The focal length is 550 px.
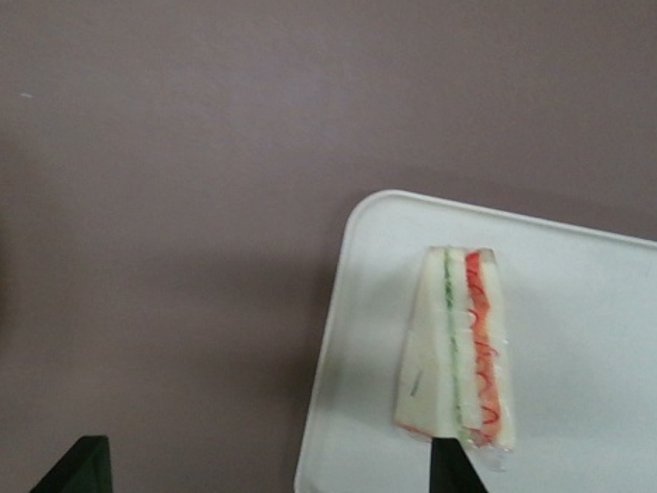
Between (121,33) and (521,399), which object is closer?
(121,33)

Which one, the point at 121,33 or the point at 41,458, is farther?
the point at 41,458

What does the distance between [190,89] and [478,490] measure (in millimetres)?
339

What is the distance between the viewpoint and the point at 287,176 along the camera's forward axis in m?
0.394

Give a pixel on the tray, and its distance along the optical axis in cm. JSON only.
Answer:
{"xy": [619, 389], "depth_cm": 42.0}

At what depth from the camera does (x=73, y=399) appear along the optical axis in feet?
1.342

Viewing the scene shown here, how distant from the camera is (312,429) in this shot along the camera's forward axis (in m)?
0.414

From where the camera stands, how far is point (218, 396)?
414 mm

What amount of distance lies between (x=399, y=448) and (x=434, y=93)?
26.8 cm

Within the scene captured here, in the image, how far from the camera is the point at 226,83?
385 millimetres

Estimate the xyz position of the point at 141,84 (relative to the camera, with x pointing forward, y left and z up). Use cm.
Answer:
(38.2, 13.1, 11.3)

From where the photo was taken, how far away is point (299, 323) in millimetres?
409

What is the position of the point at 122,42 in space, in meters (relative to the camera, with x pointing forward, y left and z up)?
(0.378, 0.143, 0.141)

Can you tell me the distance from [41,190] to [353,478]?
1.048 ft

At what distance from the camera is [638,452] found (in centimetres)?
42.7

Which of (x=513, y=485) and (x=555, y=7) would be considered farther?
(x=513, y=485)

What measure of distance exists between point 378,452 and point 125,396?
201 millimetres

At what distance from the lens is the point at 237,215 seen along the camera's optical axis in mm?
397

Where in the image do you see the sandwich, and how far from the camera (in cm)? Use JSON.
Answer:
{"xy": [463, 350], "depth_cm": 36.1}
